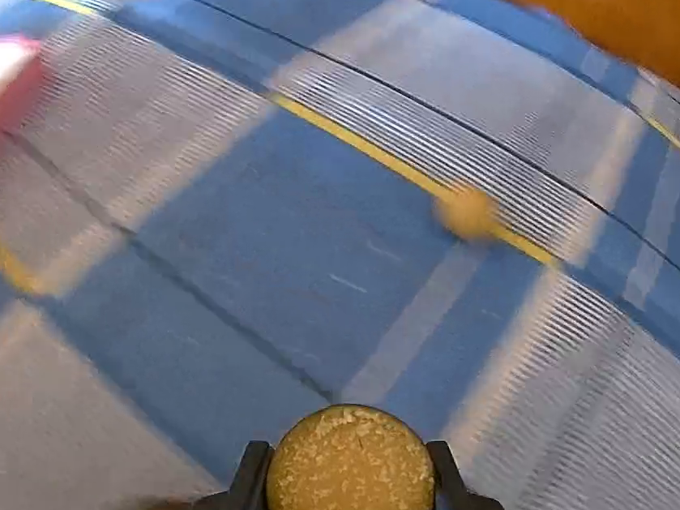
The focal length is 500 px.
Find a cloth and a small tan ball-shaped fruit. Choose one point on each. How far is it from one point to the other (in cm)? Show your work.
Cloth: at (673, 368), depth ~ 19.6 cm
Small tan ball-shaped fruit: at (349, 477), depth ~ 9.8 cm
Difference in the image plane ~ 15.3 cm
Depth difference = 19.6 - 9.8 = 9.8 cm
Straight-line distance = sqrt(difference in the image plane**2 + depth difference**2) = sqrt(15.3**2 + 9.8**2) = 18.2 cm
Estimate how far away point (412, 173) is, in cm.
23.2
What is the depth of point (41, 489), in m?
0.157
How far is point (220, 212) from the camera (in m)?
0.217
